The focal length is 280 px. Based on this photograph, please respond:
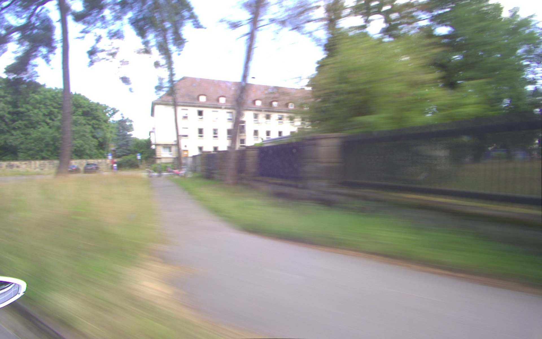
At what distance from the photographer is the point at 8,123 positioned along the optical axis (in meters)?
61.6

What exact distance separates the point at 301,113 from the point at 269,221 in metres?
7.47

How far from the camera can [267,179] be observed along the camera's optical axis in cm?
1158

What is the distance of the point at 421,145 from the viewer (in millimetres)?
5241

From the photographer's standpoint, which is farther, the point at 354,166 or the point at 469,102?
the point at 469,102

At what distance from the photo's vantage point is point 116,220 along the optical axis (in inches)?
179

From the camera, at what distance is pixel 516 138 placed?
386cm

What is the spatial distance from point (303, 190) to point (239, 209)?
2825 millimetres

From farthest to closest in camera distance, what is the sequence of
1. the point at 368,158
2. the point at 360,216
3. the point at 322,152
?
the point at 322,152
the point at 368,158
the point at 360,216

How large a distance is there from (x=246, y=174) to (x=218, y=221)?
7.10 meters

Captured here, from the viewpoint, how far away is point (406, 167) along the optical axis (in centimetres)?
554

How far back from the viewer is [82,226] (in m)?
4.56

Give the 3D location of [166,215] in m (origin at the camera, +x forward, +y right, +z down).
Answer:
(7.61, -2.88, 1.08)

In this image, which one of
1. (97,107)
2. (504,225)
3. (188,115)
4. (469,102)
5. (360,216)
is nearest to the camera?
(504,225)

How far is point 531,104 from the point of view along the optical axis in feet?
122

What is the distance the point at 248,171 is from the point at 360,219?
27.6 ft

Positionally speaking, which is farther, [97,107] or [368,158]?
[97,107]

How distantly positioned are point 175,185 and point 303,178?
367 inches

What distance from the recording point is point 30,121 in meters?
59.7

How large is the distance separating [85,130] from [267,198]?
214 feet

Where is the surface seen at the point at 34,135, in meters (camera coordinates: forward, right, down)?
(54.65, -46.71, -7.40)

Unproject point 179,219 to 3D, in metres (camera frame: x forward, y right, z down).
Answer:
(6.89, -2.28, 1.08)

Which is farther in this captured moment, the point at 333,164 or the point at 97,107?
the point at 97,107
